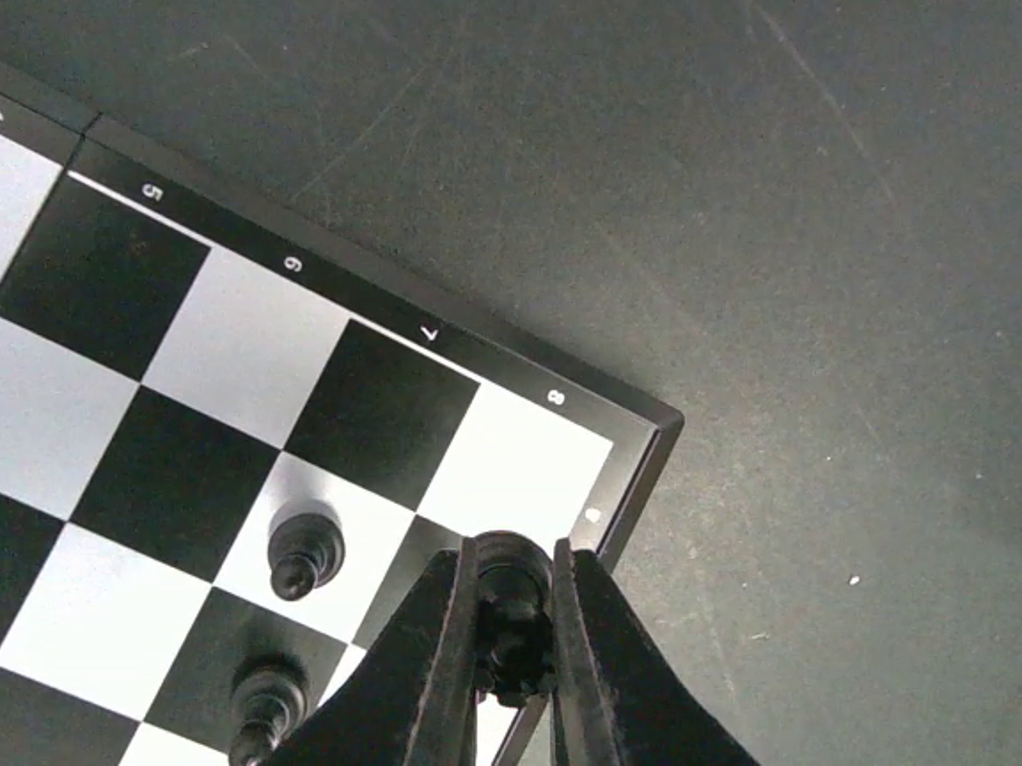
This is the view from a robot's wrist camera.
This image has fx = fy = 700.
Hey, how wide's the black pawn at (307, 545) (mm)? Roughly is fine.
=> about 15 mm
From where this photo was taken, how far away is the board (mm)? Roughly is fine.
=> about 143 mm
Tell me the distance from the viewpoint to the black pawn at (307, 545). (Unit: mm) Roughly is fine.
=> about 137 mm
